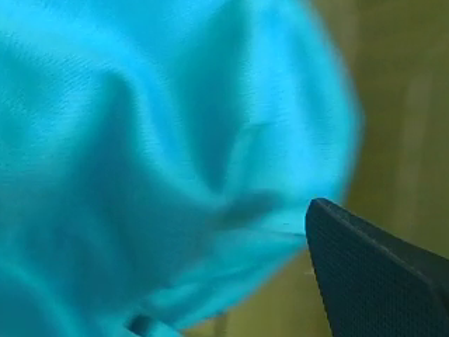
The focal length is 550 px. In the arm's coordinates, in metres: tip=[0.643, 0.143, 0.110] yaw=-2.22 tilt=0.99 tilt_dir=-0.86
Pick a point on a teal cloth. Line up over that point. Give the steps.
Teal cloth: at (91, 124)
Going straight down, the gripper lands at: (143, 209)
Gap right in the picture ≈ -0.014 m
Gap up in the picture ≈ 0.022 m
Picture right, in the arm's axes = (cos(yaw), sin(yaw)) = (cos(-2.22), sin(-2.22)) = (-0.605, -0.797)
Picture up, in the arm's axes = (-sin(yaw), cos(yaw)) = (0.797, -0.605)
Move = gap right × picture right + gap up × picture up = -0.014 × (-0.605, -0.797) + 0.022 × (0.797, -0.605) = (0.026, -0.002) m
Target = tip + move = (0.643, 0.143) + (0.026, -0.002) = (0.669, 0.141) m
Length of the move = √(0.026² + (-0.002)²) = 0.026 m
Lined up to begin with (within 0.02 m)? 0.026 ≥ 0.02, so no
